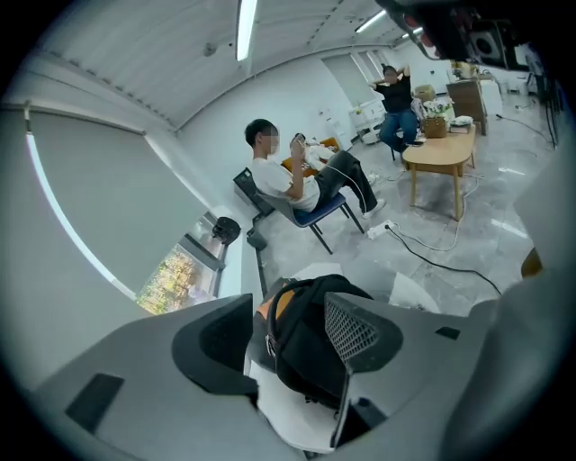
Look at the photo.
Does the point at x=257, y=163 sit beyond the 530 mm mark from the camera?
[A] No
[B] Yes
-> [B] Yes
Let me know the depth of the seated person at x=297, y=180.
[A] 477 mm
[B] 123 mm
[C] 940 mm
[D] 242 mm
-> [C] 940 mm
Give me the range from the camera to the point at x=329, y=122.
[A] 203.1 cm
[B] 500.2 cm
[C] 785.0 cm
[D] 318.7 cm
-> [D] 318.7 cm
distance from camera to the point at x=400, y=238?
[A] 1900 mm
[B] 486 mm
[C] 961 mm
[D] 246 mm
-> [C] 961 mm
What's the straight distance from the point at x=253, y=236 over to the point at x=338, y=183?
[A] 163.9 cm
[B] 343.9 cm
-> [A] 163.9 cm
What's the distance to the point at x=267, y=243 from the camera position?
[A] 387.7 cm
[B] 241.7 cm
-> [B] 241.7 cm
